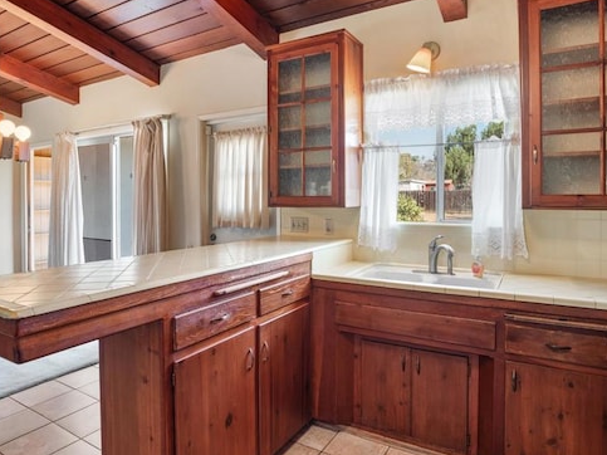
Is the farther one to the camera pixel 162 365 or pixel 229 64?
pixel 229 64

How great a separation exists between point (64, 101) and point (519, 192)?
4.68m

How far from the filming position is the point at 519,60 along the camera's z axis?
6.51ft

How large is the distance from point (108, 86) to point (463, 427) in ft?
14.4

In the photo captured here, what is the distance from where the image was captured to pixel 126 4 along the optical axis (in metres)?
2.96

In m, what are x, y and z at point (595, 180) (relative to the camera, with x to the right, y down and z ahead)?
(1.35, -0.22, 1.88)

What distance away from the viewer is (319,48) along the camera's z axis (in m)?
2.51

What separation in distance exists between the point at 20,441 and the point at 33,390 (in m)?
0.70

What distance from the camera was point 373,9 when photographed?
2.68 m

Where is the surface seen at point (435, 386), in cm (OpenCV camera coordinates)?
(67, 80, 211)

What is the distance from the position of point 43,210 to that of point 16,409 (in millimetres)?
3677

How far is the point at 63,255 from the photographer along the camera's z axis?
4783mm

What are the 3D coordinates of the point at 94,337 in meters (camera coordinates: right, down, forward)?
(-0.64, 0.33, 1.28)

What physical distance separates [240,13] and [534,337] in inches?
100

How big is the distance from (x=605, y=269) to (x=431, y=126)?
122 cm

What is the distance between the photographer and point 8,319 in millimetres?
1108

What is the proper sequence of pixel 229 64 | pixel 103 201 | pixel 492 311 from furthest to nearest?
pixel 103 201 → pixel 229 64 → pixel 492 311

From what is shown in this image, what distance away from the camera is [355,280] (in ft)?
7.31

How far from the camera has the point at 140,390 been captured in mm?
1554

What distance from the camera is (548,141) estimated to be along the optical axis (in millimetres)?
1950

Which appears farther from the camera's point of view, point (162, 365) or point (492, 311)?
point (492, 311)

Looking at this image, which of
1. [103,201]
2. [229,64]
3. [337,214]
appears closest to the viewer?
[337,214]

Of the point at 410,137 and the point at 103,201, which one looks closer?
the point at 410,137
